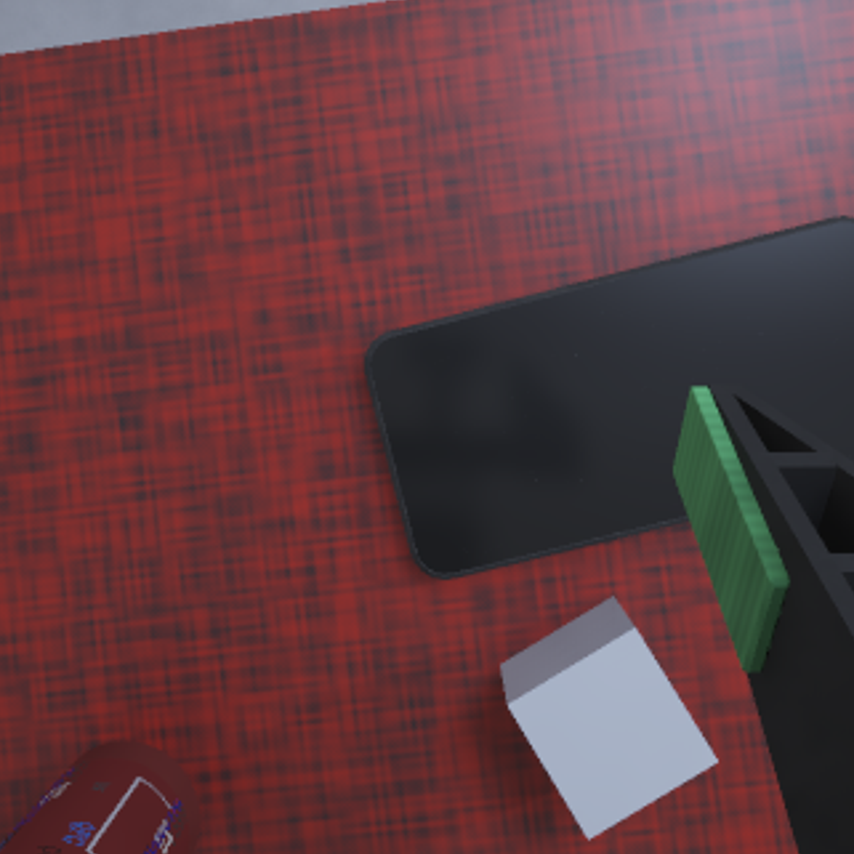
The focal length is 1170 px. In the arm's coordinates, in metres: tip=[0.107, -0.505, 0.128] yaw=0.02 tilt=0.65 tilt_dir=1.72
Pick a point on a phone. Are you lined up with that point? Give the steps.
Phone: at (610, 379)
Spot straight below the gripper: (365, 380)
Error right in the image ≈ 0.072 m
Error up in the image ≈ 0.001 m
Image right, in the arm's axes = (cos(yaw), sin(yaw)) = (cos(0.02), sin(0.02)) = (1.000, 0.020)
Image up, in the arm's axes = (-sin(yaw), cos(yaw)) = (-0.020, 1.000)
Move = error right × image right + error up × image up = 0.072 × (1.000, 0.020) + 0.001 × (-0.020, 1.000) = (0.072, 0.002) m
Goal = tip + move = (0.107, -0.505) + (0.072, 0.002) = (0.179, -0.503) m
Length of the move = √(0.072² + 0.002²) = 0.072 m
Lined up (within 0.02 m)? 0.072 ≥ 0.02, so no
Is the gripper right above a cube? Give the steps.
Cube: at (602, 716)
Spot straight below the gripper: (365, 380)
Error right in the image ≈ 0.064 m
Error up in the image ≈ -0.086 m
Image right, in the arm's axes = (cos(yaw), sin(yaw)) = (cos(0.02), sin(0.02)) = (1.000, 0.020)
Image up, in the arm's axes = (-sin(yaw), cos(yaw)) = (-0.020, 1.000)
Move = error right × image right + error up × image up = 0.064 × (1.000, 0.020) + (-0.086) × (-0.020, 1.000) = (0.066, -0.085) m
Goal = tip + move = (0.107, -0.505) + (0.066, -0.085) = (0.173, -0.590) m
Length of the move = √(0.066² + (-0.085)²) = 0.108 m
Lined up (within 0.02 m)? 0.108 ≥ 0.02, so no
